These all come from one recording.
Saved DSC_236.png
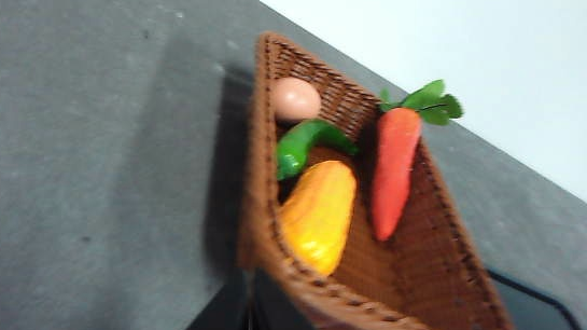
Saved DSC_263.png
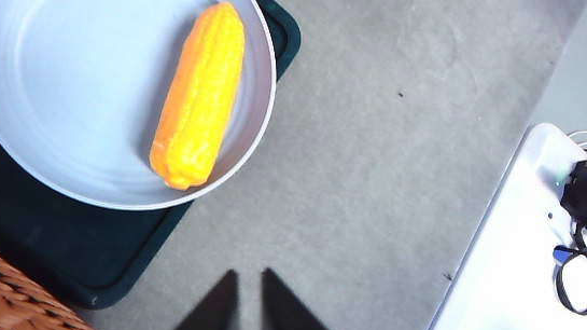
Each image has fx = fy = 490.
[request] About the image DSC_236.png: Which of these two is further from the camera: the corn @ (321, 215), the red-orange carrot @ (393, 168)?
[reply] The red-orange carrot
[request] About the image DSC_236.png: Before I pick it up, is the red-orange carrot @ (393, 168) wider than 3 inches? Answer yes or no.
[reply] No
